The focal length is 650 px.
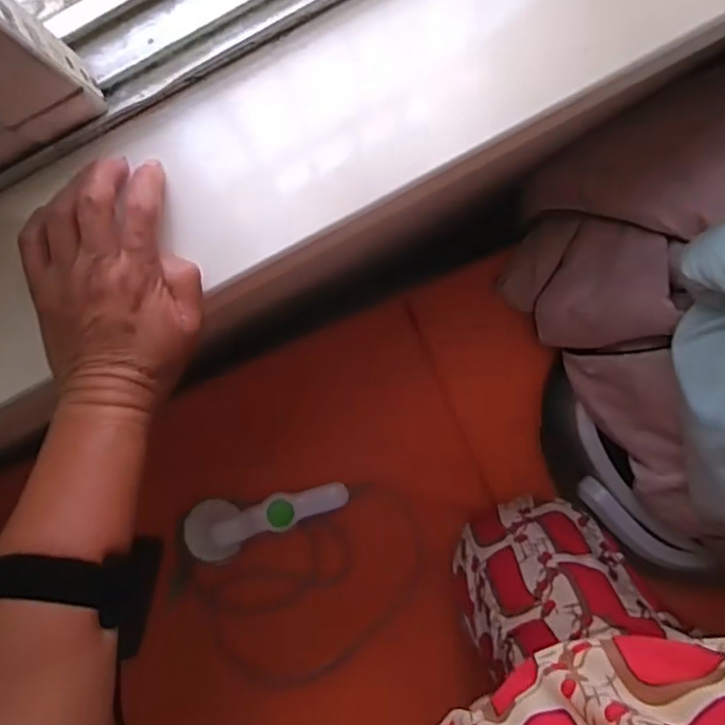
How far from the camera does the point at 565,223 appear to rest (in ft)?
2.370

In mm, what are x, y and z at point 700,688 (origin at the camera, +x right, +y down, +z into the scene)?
(134, 130, 259)

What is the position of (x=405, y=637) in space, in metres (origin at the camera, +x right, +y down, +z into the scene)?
(0.054, 0.348, 0.824)

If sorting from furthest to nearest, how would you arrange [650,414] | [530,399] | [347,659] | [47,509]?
[347,659] > [530,399] > [650,414] > [47,509]

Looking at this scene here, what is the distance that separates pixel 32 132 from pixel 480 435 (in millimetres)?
569

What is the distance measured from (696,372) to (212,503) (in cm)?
55.5

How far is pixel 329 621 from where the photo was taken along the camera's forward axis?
836 millimetres

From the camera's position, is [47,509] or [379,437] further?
[379,437]

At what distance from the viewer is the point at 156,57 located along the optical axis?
1.257 ft

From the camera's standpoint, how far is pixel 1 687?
29.3 cm

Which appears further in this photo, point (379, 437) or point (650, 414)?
point (379, 437)

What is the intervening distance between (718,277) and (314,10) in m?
0.349

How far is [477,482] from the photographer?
0.780 meters

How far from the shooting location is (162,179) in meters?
0.380

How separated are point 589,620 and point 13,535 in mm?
480

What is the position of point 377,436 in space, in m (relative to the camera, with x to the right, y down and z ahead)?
(0.018, 0.091, 0.807)

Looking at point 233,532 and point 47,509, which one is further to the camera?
point 233,532

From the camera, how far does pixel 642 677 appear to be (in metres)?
0.287

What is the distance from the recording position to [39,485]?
347 millimetres

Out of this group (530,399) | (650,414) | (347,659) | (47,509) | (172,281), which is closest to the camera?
(47,509)

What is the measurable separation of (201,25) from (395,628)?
0.707 meters

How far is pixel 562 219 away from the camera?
725mm

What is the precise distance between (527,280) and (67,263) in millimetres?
508
